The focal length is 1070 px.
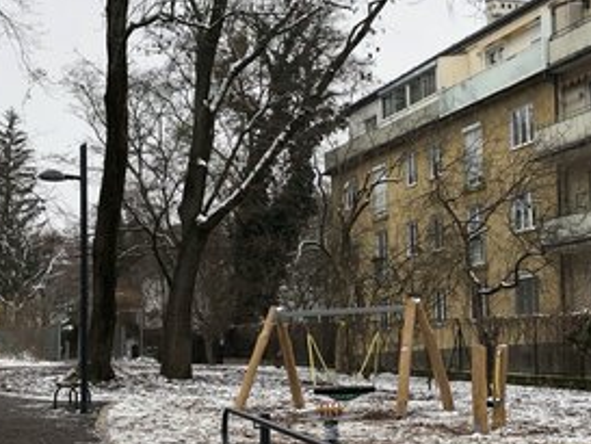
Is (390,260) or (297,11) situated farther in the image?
(390,260)

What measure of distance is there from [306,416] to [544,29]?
2150 centimetres

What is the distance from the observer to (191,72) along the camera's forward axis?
31.8 metres

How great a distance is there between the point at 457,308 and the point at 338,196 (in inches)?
209

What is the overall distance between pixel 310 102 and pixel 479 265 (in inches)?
385

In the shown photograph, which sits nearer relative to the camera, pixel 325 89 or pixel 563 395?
pixel 563 395

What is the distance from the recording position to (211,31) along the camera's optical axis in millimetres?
24991

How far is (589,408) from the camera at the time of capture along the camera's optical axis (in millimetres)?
18451

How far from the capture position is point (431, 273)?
2925 centimetres

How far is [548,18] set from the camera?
34.6 m

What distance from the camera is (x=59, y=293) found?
6364 centimetres

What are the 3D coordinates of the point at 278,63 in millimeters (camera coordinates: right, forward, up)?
(-465, 29277, 4287)

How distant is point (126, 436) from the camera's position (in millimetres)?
14004

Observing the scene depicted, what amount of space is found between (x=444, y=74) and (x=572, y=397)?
2244 centimetres

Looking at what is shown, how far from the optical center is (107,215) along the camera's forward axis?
909 inches

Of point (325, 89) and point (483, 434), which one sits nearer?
point (483, 434)

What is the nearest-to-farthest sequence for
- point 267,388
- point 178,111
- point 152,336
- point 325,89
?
point 267,388
point 325,89
point 178,111
point 152,336

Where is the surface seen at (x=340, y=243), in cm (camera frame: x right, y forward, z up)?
(134, 3153, -64)

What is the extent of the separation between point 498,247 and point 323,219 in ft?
18.3

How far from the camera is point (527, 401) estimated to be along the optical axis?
66.6 ft

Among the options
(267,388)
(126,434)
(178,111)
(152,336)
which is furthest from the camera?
(152,336)

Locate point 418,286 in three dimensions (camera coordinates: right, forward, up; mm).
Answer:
(3361, 29027, -1770)

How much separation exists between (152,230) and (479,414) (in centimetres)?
2062
